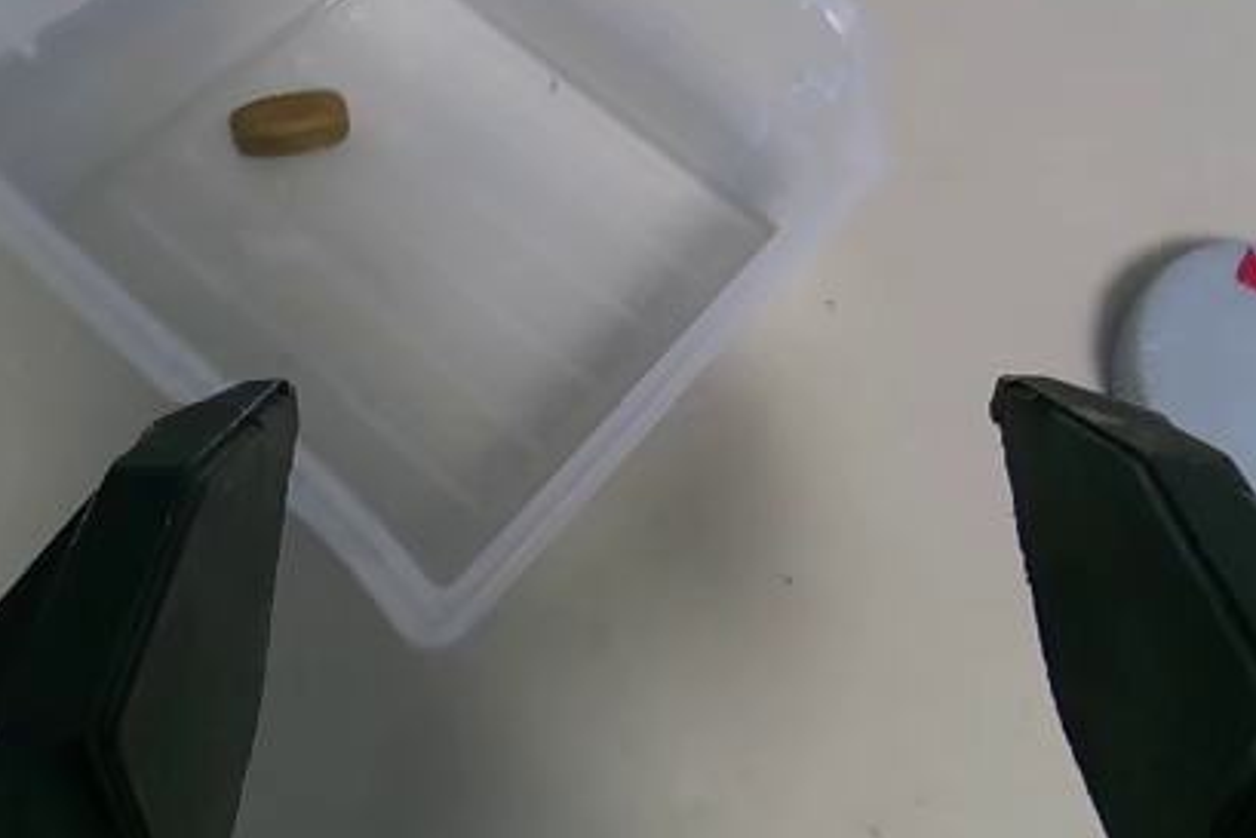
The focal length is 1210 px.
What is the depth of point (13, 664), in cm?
8.4
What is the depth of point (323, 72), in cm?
21.6
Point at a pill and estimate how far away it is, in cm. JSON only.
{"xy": [280, 124], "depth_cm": 20.2}
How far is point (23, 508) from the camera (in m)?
0.179
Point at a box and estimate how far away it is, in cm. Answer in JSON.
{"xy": [615, 99], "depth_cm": 21.4}
